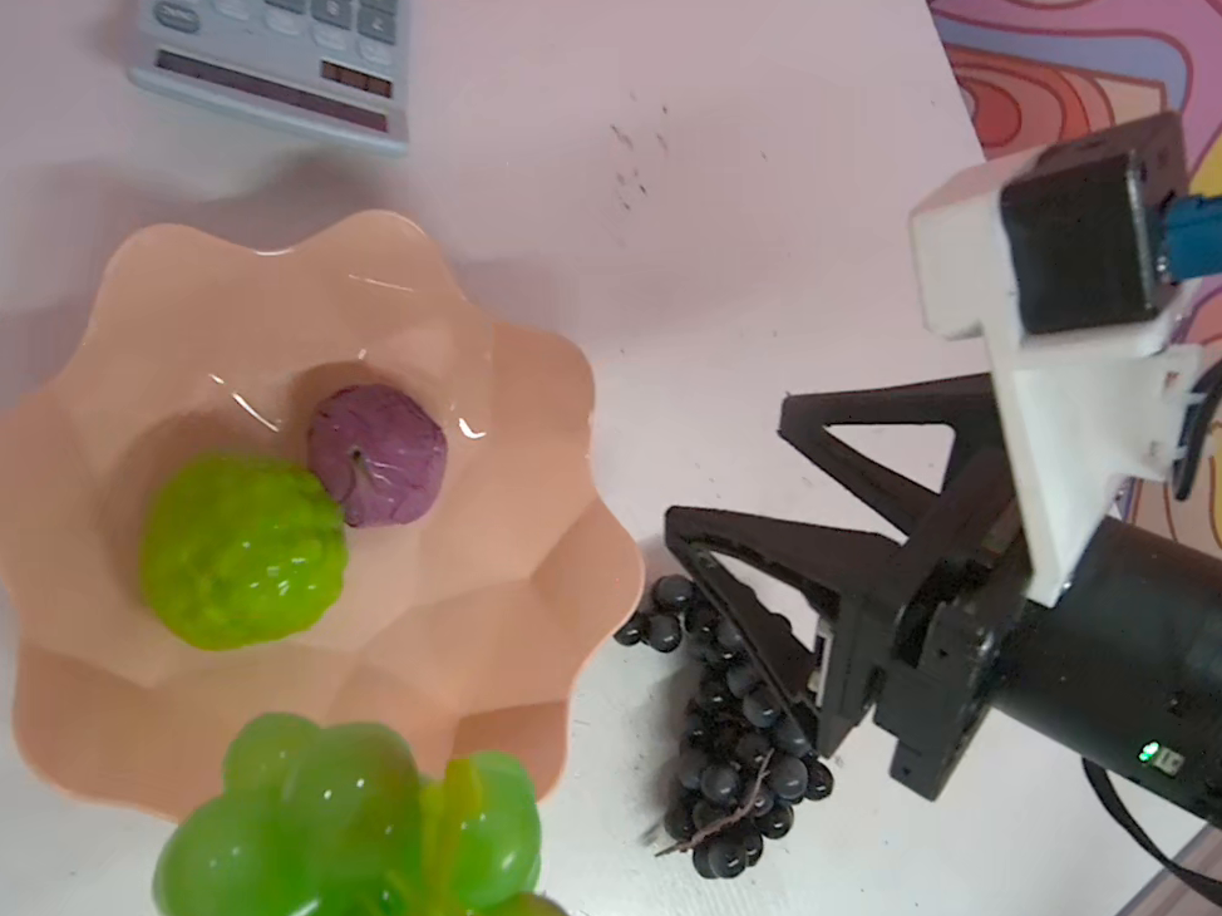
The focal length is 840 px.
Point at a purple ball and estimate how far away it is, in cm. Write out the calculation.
Pixel: (374, 456)
Opposite edges: (308, 455), (446, 455)
Apparent size = 446 − 308 = 138 px
Actual size ≈ 5.6 cm
Distance from the camera = focal length × actual size ÷ apparent size = 840 × 5.6 ÷ 138 = 34.1 cm
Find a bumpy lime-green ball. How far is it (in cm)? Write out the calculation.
Pixel: (241, 566)
Opposite edges: (142, 551), (345, 551)
Apparent size = 345 − 142 = 203 px
Actual size ≈ 7.1 cm
Distance from the camera = focal length × actual size ÷ apparent size = 840 × 7.1 ÷ 203 = 29.4 cm
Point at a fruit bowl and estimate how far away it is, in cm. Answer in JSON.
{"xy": [467, 624], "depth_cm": 39.2}
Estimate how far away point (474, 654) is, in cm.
38.6
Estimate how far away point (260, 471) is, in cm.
31.1
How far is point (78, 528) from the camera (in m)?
0.316
